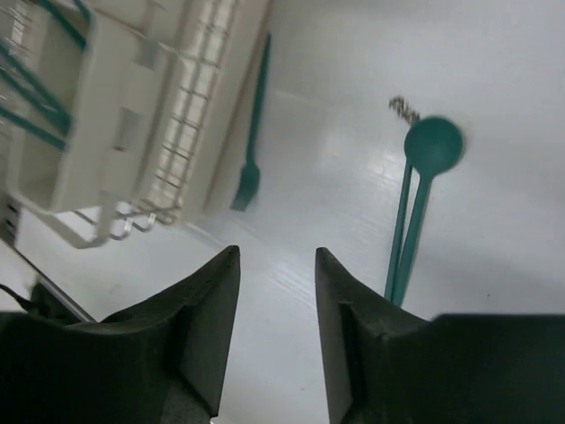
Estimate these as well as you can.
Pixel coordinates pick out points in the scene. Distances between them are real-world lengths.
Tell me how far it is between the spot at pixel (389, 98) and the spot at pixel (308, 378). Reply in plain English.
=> They're about 26.9 cm apart.
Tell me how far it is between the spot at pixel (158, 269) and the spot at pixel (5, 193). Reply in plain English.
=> They're about 42.4 cm apart.
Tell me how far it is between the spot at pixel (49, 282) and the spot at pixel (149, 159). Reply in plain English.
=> They're about 40.6 cm apart.
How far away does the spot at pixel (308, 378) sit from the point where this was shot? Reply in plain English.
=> Roughly 33.8 cm from the viewpoint.
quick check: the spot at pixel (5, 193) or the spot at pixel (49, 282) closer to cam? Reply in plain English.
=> Looks like the spot at pixel (49, 282).
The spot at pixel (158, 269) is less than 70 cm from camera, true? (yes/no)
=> yes
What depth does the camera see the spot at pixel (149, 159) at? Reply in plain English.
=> 28.6 cm from the camera.
